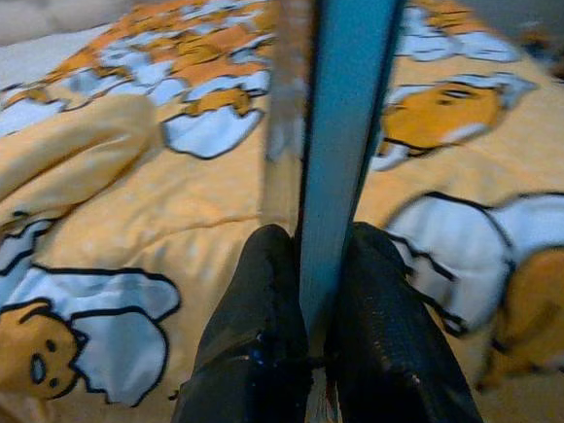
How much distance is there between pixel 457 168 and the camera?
14.37 inches

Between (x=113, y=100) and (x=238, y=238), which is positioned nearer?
(x=238, y=238)

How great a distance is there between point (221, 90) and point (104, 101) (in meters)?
0.187

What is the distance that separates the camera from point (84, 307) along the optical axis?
34.5 cm

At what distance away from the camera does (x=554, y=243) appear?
0.309 m

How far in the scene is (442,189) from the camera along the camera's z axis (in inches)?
13.66

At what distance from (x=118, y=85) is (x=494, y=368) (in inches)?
27.59

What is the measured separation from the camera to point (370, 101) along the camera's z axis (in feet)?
0.201

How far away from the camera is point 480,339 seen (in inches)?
12.47

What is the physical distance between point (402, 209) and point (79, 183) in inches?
12.65

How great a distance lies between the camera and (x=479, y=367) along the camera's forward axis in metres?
0.326

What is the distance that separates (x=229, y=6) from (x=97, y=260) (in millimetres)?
978

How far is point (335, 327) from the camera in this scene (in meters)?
0.073

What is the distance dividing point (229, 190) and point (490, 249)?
24.0 cm

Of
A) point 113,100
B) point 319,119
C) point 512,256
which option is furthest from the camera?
point 113,100

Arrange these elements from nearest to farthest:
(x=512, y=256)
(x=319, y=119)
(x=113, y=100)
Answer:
(x=319, y=119)
(x=512, y=256)
(x=113, y=100)

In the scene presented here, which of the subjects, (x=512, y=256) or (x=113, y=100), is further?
(x=113, y=100)

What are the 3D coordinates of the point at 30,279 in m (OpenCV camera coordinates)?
(-0.229, 0.062, 0.356)

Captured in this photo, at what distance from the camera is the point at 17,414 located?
389 mm

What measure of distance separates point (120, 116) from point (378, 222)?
0.309 metres

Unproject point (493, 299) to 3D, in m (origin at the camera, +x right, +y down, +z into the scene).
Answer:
(0.167, 0.069, 0.312)

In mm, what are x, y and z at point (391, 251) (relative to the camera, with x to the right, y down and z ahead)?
(22, 8, 78)

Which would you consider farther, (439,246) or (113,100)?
(113,100)
